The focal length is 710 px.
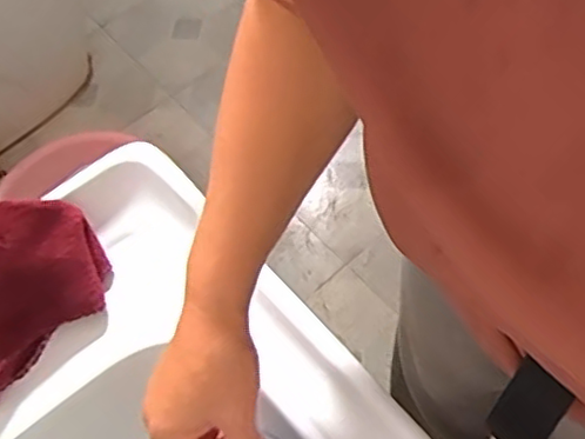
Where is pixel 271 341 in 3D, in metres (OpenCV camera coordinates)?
(-0.013, 0.087, 0.520)

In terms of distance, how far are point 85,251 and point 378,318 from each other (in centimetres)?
87.9

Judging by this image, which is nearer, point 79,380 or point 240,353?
point 240,353

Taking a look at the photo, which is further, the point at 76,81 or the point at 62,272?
the point at 76,81

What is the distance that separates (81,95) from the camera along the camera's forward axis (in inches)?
67.36

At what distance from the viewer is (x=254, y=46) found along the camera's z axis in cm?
40.2

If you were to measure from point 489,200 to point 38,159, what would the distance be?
1391mm

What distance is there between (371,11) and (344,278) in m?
1.19

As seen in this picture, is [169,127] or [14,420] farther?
[169,127]

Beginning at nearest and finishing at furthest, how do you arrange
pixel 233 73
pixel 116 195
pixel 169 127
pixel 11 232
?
1. pixel 233 73
2. pixel 11 232
3. pixel 116 195
4. pixel 169 127

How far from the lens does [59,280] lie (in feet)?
1.86

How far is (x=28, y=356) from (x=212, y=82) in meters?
1.23

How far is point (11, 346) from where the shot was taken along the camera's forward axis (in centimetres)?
55.5

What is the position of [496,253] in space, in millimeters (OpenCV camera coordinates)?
(70, 12, 237)

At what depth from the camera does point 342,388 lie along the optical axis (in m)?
0.52

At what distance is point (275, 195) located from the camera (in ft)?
1.42

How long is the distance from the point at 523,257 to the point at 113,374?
1.366 feet

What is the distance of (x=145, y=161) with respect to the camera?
0.63 meters

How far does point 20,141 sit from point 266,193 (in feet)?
4.52

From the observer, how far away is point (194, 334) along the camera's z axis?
1.466ft

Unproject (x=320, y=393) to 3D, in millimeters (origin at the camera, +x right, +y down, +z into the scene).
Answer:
(21, 124, 519)

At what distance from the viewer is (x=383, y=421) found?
516 mm

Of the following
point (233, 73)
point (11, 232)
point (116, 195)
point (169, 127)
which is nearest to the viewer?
point (233, 73)
